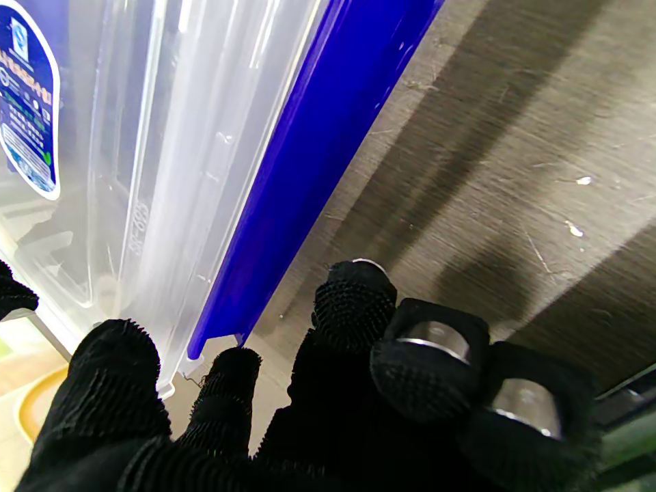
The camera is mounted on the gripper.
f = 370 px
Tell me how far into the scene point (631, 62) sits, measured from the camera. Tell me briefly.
The camera's distance to point (631, 62) comes out to 9.1 cm.
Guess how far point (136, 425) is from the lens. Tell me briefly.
The picture puts point (136, 425) at a depth of 8.2 cm.
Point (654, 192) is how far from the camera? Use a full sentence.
The estimated depth of point (654, 192) from the camera is 9.7 cm.
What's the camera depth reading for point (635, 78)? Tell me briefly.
In camera coordinates, point (635, 78) has a depth of 9.1 cm.
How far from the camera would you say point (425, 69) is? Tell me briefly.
Point (425, 69) has a depth from the camera of 11.0 cm.
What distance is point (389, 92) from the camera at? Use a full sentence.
In this image, the depth of point (389, 92) is roughly 11.3 cm.
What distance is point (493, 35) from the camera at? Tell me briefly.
Point (493, 35) is at a depth of 10.0 cm.
